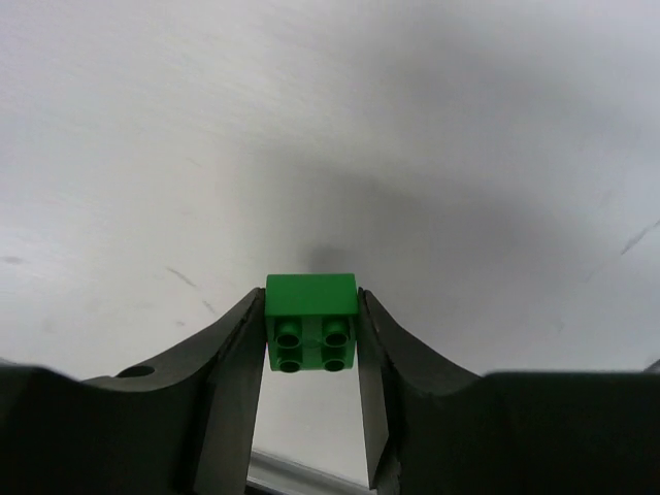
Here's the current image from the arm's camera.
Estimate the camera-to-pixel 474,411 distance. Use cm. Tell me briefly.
Depth: 3.9 cm.
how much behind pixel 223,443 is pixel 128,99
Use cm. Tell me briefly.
By about 7.7 cm.
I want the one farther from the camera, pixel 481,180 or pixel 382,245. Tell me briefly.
That's pixel 382,245.
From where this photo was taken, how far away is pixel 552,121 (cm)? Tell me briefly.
I'd say 14.0 cm.
